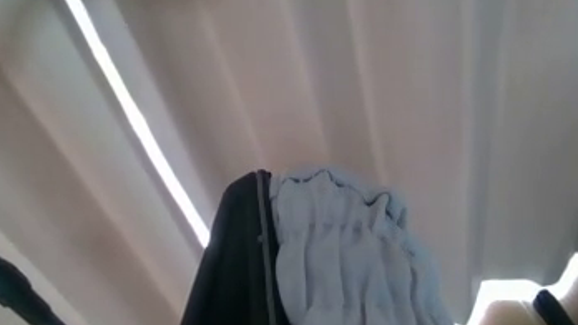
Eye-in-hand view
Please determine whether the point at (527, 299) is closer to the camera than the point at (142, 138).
no
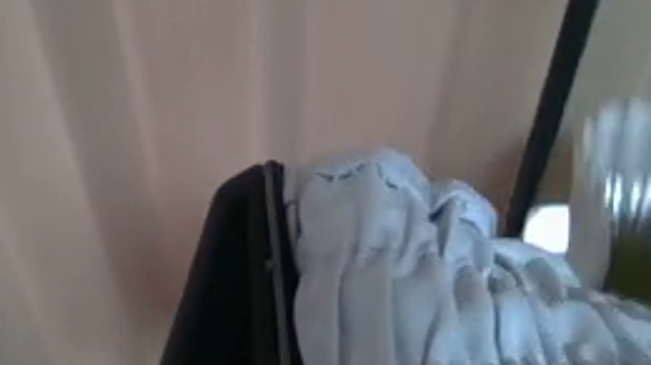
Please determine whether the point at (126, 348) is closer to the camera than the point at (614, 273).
no
